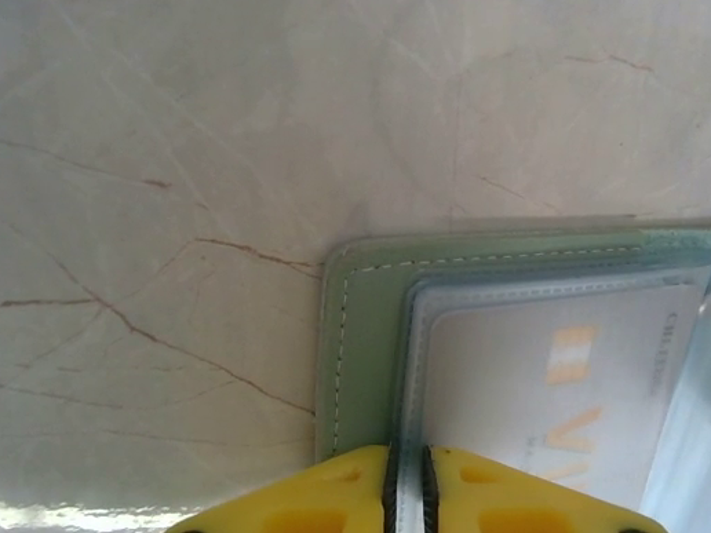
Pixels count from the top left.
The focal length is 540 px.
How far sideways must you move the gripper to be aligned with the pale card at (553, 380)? 0.026m to the right
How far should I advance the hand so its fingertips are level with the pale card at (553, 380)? around 0.012m
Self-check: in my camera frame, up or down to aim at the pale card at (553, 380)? up
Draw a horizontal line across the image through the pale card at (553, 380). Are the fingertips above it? no
